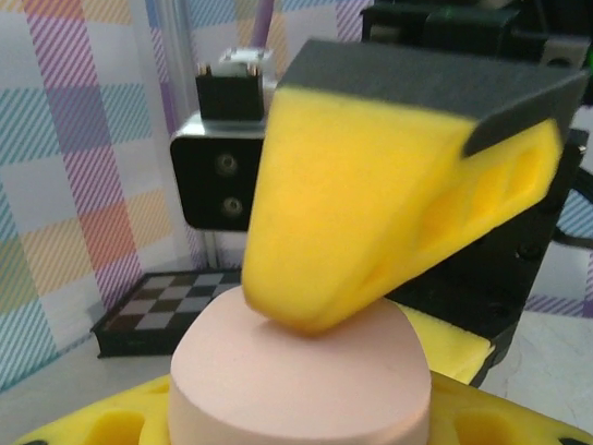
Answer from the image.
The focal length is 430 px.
(1) Under 100 centimetres from the camera, pixel column 2, row 32? Write 1 for yes and 0 for no.
Solution: 1
(2) depth of pixel column 83, row 146
Solution: Close to 62.1 centimetres.
(3) What distance is there between pixel column 112, row 203 and pixel column 307, row 310?
Solution: I'd say 67.6 centimetres.
(4) Verify: pixel column 530, row 170 has smaller depth from the camera than pixel column 508, row 37. Write 1 for yes and 0 for no.
Solution: 1
(5) Could you estimate how far pixel column 112, row 203 is from the camera?
Solution: Looks like 67.0 centimetres.
(6) what is distance of pixel column 307, row 310 to the camera
Solution: Pixel column 307, row 310 sits about 6.1 centimetres away.
(7) From the camera, how far is pixel column 89, row 262?
Solution: It's about 63.5 centimetres away.
(8) From pixel column 530, row 170, how far is pixel column 89, row 262?
Solution: 66.4 centimetres or so.
